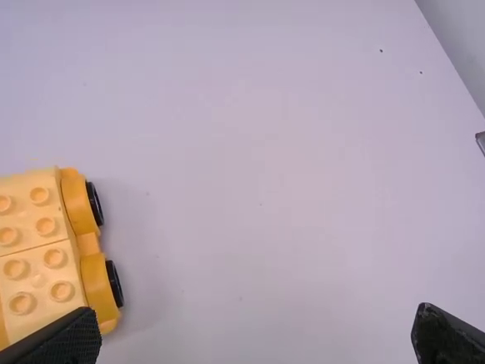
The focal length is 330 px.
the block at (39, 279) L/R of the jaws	Left
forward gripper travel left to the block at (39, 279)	0.047 m
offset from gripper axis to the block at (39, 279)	Left 0.098 m, down 0.022 m
